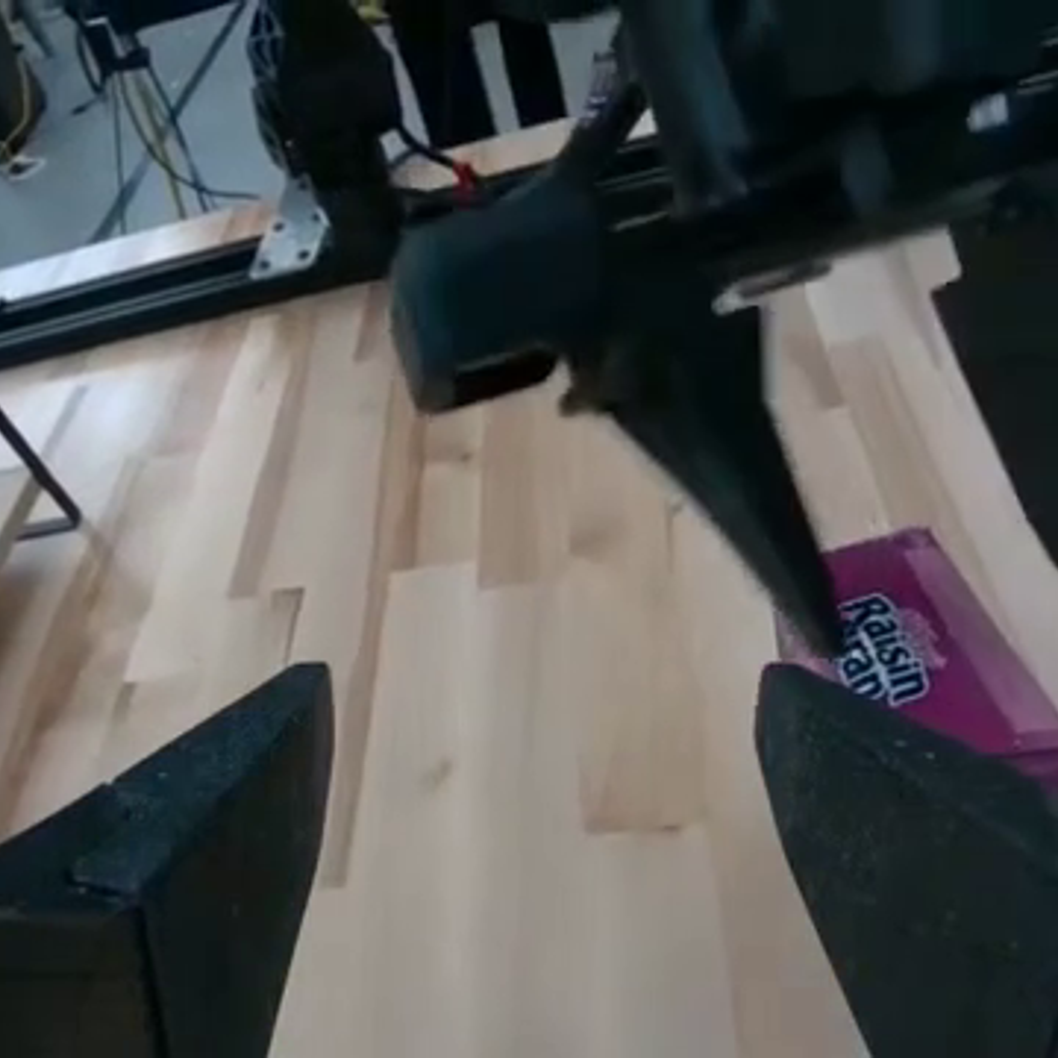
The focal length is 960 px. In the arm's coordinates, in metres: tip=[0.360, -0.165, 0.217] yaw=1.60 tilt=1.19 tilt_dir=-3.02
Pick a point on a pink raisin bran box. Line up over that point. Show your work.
Pink raisin bran box: at (933, 662)
Spot straight below the gripper: below the image
Offset right in the image ≈ 0.074 m
Offset up in the image ≈ 0.065 m
Image right, in the arm's axes = (cos(yaw), sin(yaw)) = (cos(1.60), sin(1.60)) = (-0.029, 1.000)
Image up, in the arm's axes = (-sin(yaw), cos(yaw)) = (-1.000, -0.029)
Move = offset right × image right + offset up × image up = 0.074 × (-0.029, 1.000) + 0.065 × (-1.000, -0.029) = (-0.067, 0.072) m
Goal = tip + move = (0.360, -0.165) + (-0.067, 0.072) = (0.293, -0.093) m
Distance to move = √((-0.067)² + 0.072²) = 0.098 m
Lined up already (within 0.02 m)? 0.098 ≥ 0.02, so no
